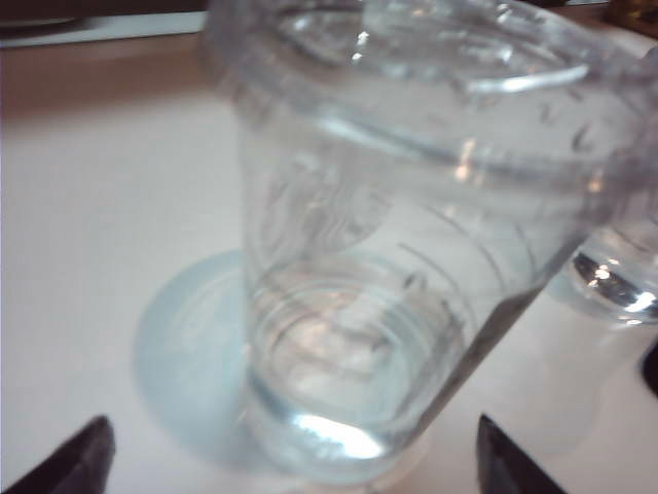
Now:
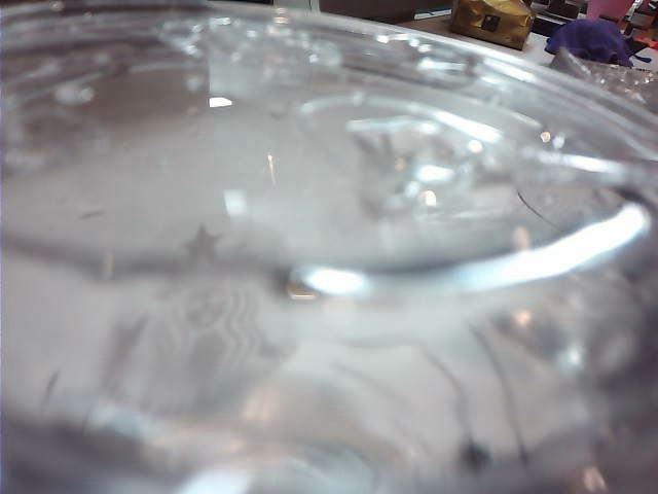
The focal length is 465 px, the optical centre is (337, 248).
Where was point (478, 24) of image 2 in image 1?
[635, 14]
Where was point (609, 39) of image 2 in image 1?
out of view
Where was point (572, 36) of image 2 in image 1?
out of view
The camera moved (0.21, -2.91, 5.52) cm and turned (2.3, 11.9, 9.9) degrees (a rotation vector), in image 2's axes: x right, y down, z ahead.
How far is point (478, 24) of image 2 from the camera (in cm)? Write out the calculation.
Same point in image 1: (635, 14)
Lens distortion: small
Corrected for the turn = (635, 14) rotated by (-2.3, -11.9, -9.9) degrees = (473, 22)
Parallax in x = 473 - 478 = -5 px, too small to triangulate
Depth: about 84.1 cm
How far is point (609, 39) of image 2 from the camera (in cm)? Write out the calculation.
Same point in image 1: out of view, so can't triangulate
Depth: about 84.4 cm
